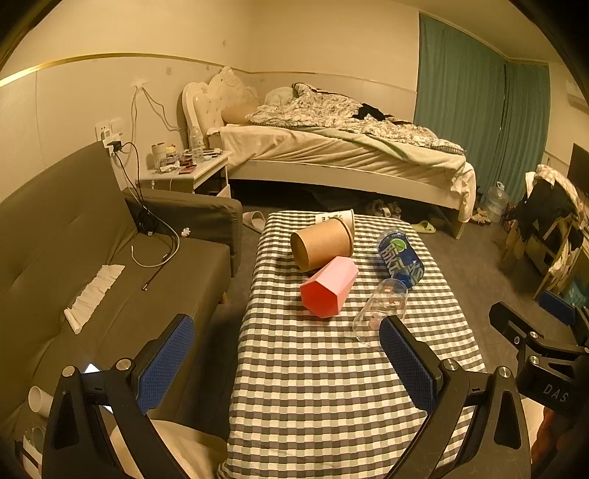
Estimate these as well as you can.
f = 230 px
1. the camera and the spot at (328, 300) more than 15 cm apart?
Yes.
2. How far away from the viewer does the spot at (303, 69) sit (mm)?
2056 mm.
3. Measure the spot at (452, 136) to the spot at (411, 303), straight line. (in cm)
322.7 cm.
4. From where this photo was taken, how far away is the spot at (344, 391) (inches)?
9.5 in.
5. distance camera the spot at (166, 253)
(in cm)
74.2 cm.
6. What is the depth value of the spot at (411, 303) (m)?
0.353 m.
